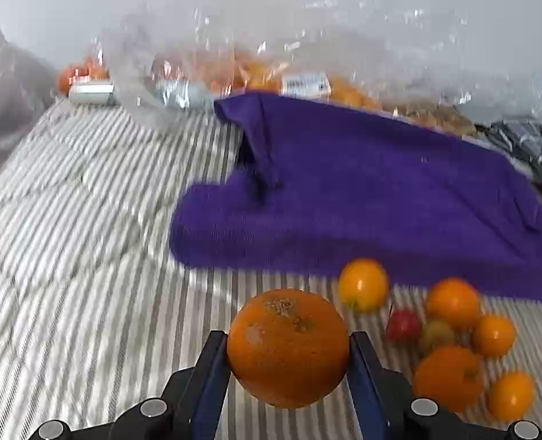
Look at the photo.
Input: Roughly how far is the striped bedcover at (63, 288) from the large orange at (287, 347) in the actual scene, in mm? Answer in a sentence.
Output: As the crow flies, the striped bedcover at (63, 288) to the large orange at (287, 347) is 172 mm.
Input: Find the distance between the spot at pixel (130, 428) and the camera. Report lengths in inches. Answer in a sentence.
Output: From the viewpoint of this photo, the spot at pixel (130, 428) is 2.5 in away.
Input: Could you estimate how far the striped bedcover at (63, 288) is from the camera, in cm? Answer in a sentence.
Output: Measured from the camera, the striped bedcover at (63, 288) is 19.6 cm away.
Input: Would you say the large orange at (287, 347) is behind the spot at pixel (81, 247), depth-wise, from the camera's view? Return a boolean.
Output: False
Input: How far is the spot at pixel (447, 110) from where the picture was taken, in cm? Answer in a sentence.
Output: From where the picture was taken, the spot at pixel (447, 110) is about 44.5 cm away.
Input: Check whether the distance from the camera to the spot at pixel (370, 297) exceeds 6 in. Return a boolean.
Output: True
